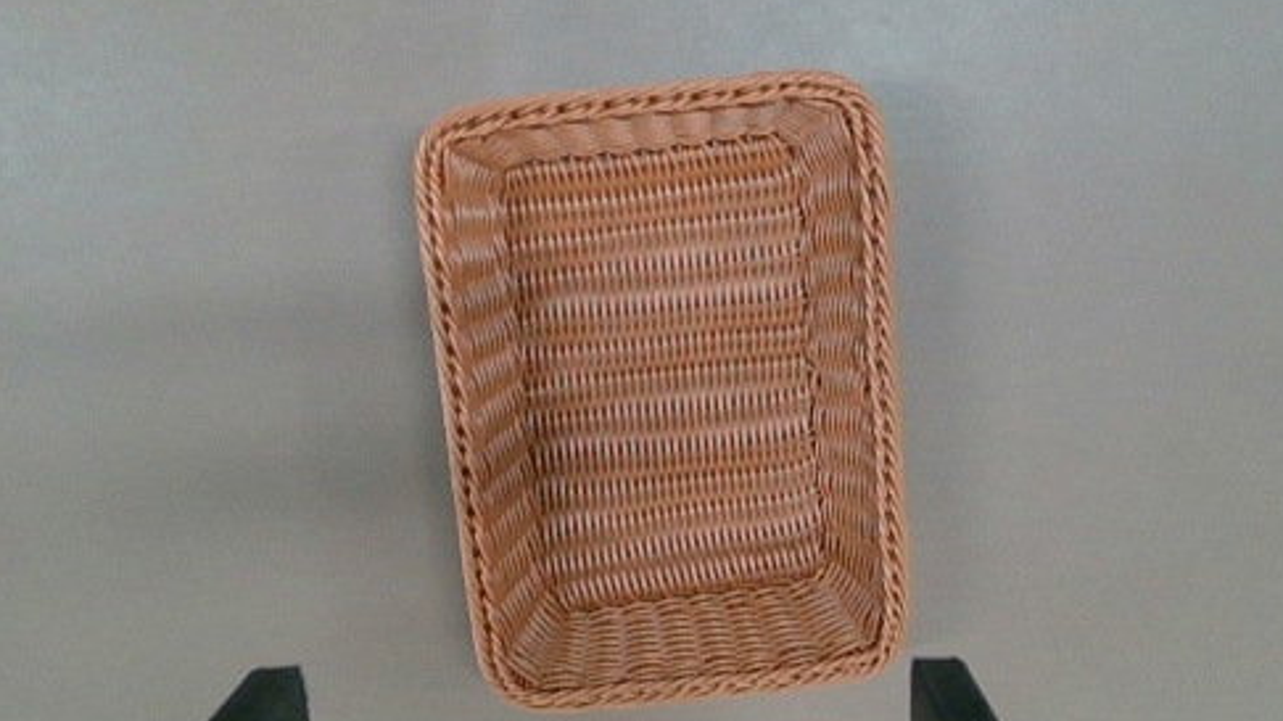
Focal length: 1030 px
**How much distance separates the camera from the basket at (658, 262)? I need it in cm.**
Roughly 60.0 cm

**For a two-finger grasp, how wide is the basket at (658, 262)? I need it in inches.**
Roughly 9.6 in

